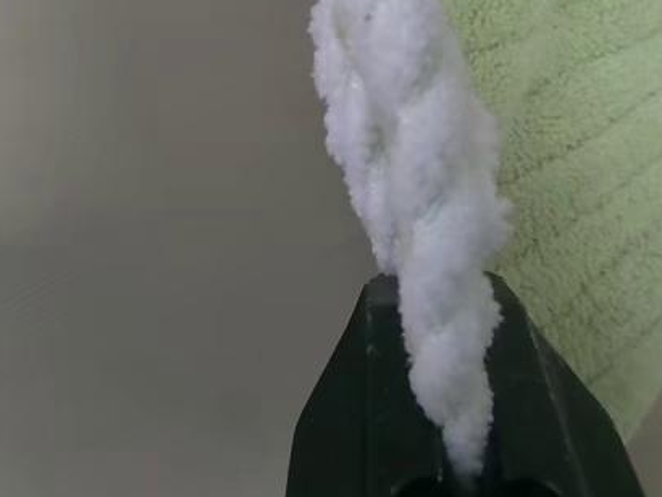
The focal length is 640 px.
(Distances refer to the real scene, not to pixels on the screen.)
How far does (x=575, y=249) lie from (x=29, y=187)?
0.085 meters

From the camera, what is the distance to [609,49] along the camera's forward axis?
0.376ft

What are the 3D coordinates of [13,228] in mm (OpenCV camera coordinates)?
(-44, -3, 91)

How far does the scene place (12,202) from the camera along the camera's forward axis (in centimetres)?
9.1

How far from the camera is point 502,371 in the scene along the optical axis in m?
0.065

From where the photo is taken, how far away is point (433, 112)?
0.060 m

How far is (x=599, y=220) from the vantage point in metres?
0.109

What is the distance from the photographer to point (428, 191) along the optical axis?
6.1 centimetres

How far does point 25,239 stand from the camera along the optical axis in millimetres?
92

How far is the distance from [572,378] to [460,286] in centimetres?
1.7

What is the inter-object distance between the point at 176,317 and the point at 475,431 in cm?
5.4

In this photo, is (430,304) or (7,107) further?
(7,107)

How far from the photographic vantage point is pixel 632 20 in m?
0.116

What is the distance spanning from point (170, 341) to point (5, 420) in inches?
0.97

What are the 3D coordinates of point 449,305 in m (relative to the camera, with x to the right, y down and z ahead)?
(0.012, 0.006, 0.063)

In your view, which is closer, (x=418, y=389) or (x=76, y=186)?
(x=418, y=389)

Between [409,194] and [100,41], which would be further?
[100,41]

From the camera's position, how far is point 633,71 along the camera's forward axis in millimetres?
118

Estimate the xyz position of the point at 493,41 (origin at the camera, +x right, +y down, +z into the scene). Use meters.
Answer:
(0.025, -0.032, 0.096)

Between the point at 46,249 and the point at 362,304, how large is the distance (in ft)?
0.157
